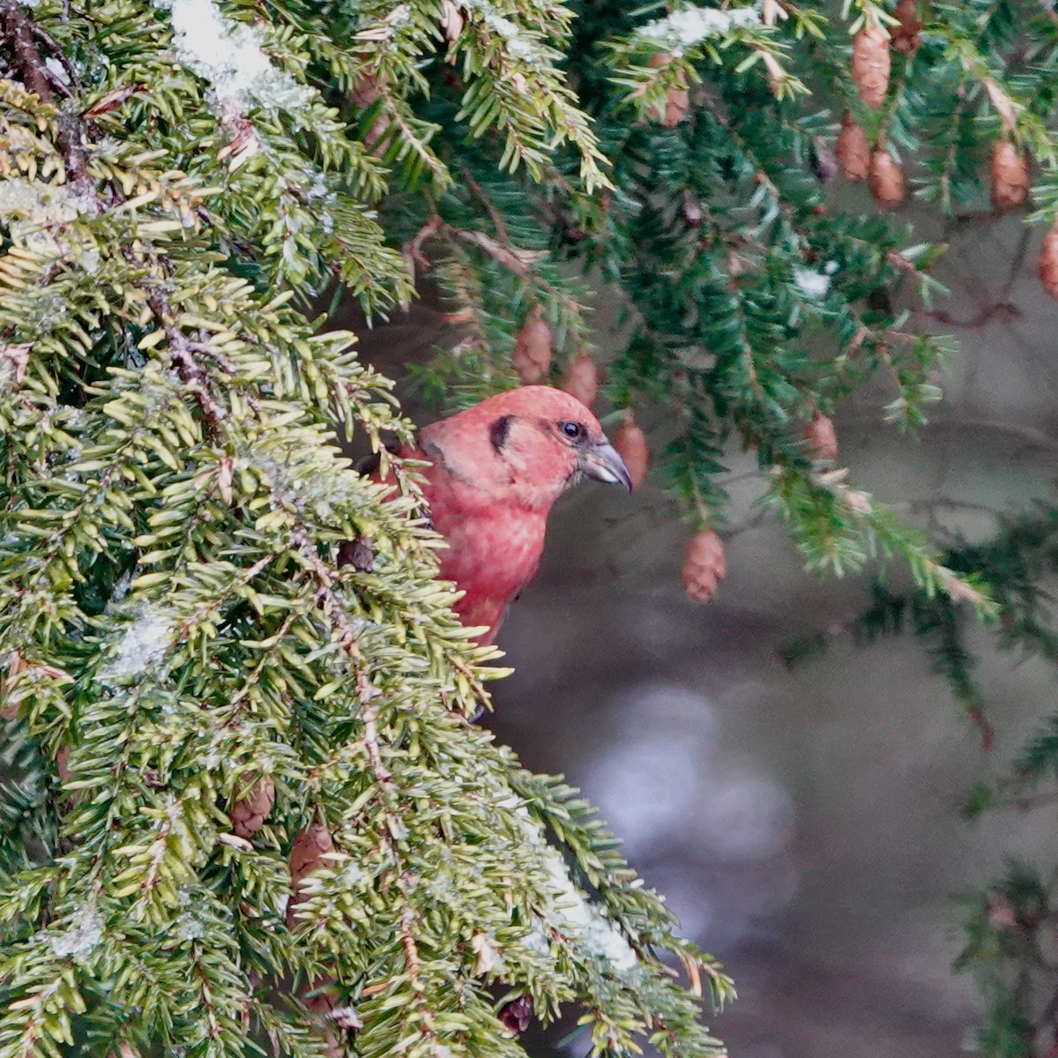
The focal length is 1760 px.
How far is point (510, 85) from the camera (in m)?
0.40
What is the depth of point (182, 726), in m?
0.33
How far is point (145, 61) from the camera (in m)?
0.37
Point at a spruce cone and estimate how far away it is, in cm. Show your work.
Position in the image: (306, 861)
Endpoints: (286, 925), (319, 823)
Apparent size = √((319 - 286)² + (925 - 823)²) = 107 px
Actual size ≈ 2.2 cm
Depth = focal length × actual size / apparent size = 1760 × 2.2 / 107 = 36.2 cm
